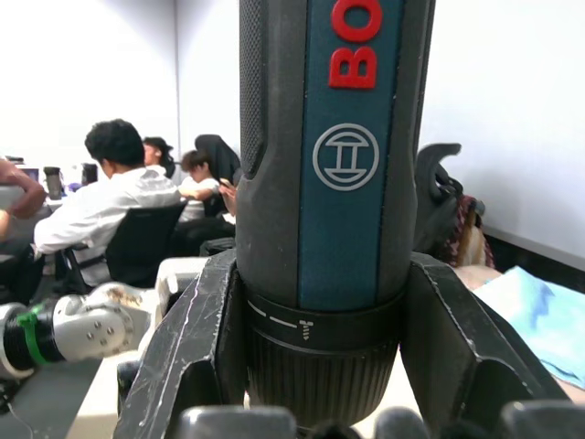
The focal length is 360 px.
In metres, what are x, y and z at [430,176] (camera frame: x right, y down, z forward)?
(0.358, -0.112, 0.909)

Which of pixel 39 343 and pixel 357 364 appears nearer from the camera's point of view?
pixel 357 364

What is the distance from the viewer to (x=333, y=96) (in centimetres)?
6.0

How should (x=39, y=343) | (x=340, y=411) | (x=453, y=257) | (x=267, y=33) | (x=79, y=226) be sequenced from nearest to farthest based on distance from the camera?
(x=267, y=33) → (x=340, y=411) → (x=39, y=343) → (x=453, y=257) → (x=79, y=226)

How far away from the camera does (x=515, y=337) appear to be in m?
0.060

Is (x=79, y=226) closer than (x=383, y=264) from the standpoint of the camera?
No

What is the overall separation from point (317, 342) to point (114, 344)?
1.059 feet

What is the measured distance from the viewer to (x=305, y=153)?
0.205ft

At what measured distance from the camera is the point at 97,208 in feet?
4.455

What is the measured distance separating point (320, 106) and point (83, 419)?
1.535 feet

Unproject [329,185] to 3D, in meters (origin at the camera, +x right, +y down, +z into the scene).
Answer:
(0.007, -0.006, 0.063)

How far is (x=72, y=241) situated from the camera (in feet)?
4.441

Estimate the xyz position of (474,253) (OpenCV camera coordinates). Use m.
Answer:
(0.480, 0.087, 0.920)

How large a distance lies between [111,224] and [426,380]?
1.497 metres

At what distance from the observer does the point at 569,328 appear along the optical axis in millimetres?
548

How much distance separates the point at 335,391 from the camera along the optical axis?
0.256 ft

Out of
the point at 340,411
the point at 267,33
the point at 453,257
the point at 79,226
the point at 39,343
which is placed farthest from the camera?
the point at 79,226

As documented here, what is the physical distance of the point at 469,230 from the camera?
0.939 meters

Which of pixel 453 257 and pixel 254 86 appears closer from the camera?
pixel 254 86

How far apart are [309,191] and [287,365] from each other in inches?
1.49

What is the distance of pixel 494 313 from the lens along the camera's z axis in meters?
0.064
